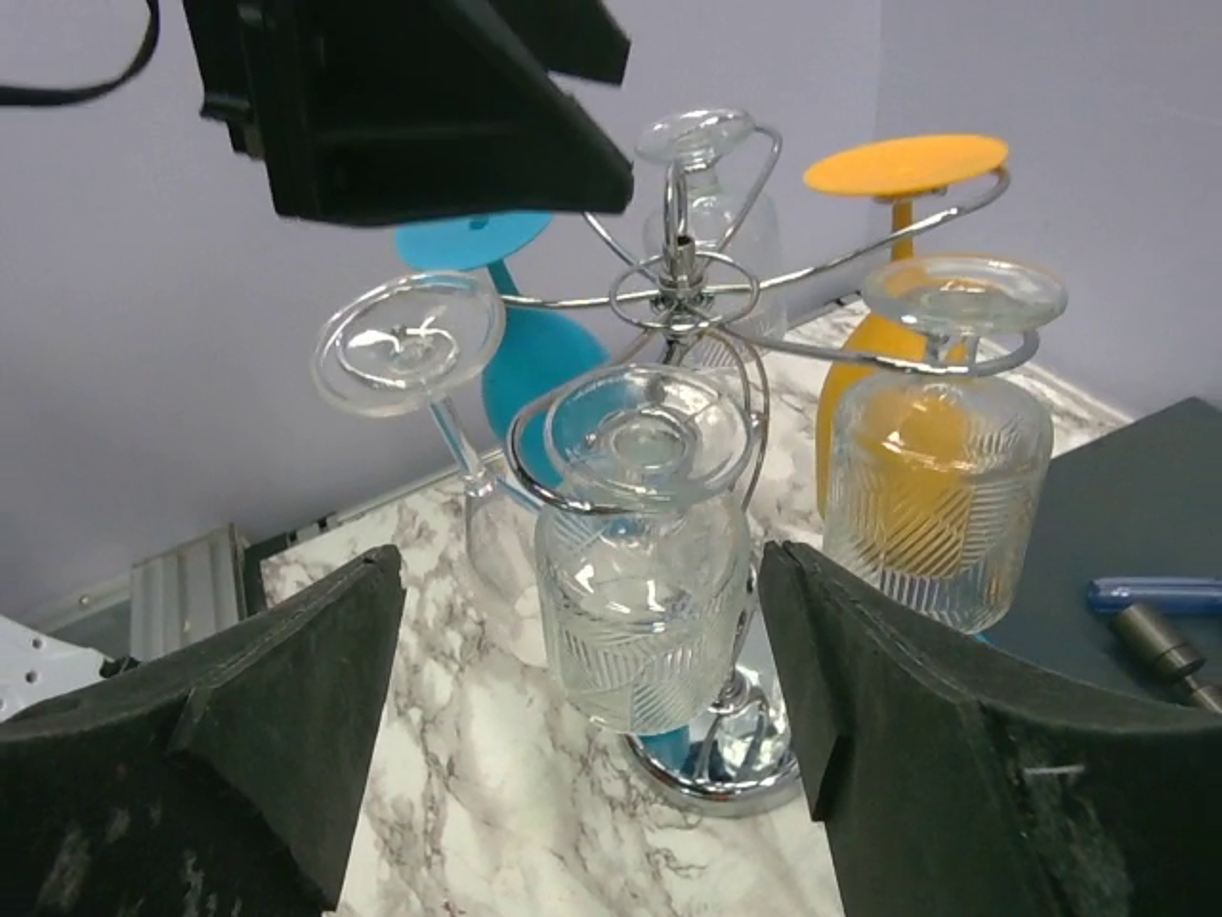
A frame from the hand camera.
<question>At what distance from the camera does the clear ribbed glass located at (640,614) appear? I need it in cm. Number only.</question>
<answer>21.3</answer>
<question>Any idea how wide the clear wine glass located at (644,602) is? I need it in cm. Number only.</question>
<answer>6.2</answer>
